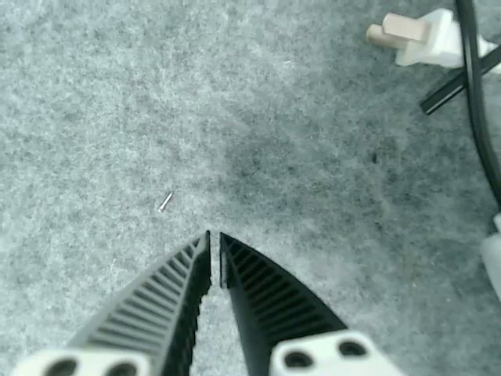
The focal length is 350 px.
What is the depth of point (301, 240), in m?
0.145
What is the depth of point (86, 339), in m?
0.077
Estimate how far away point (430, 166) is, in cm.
13.7
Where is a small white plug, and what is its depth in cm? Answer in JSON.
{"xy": [428, 39], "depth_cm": 11.6}
